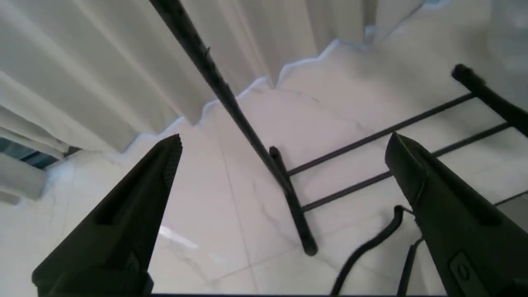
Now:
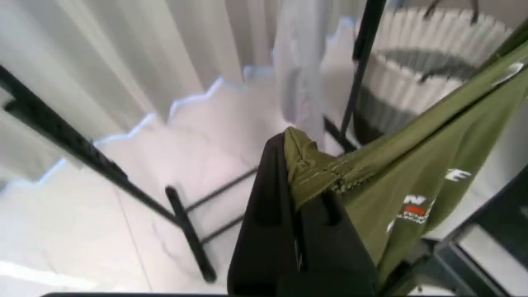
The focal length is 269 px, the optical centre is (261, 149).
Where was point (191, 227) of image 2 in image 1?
[294, 192]
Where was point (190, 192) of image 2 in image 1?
[294, 156]
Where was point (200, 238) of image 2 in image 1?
[302, 205]
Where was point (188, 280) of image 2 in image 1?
[287, 248]
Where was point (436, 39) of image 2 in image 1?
out of view
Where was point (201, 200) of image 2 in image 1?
[307, 164]
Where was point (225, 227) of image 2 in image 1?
[334, 196]
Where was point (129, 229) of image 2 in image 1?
[231, 186]
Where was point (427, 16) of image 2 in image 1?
out of view
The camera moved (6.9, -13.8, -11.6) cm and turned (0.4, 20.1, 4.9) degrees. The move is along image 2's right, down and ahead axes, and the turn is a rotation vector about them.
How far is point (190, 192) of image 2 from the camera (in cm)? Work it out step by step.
Same point in image 1: (294, 156)
Lens distortion: small
Corrected for the turn = (294, 156) rotated by (-0.4, -20.1, -4.9) degrees = (199, 159)
Disparity in y = 159 - 192 = -33 px
Pixels from centre = 159 - 149 = 10 px
Depth = (focal length × move down - pixels from centre × move ahead) / disparity = (269 × (-13.8) - 10 × (-11.6)) / (-33) = (-3712.2 - (-116)) / (-33) = -3596.2 / (-33) = 109.0 cm
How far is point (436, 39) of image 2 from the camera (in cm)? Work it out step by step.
Same point in image 1: out of view, so can't triangulate
Estimated depth ≈ 91.2 cm
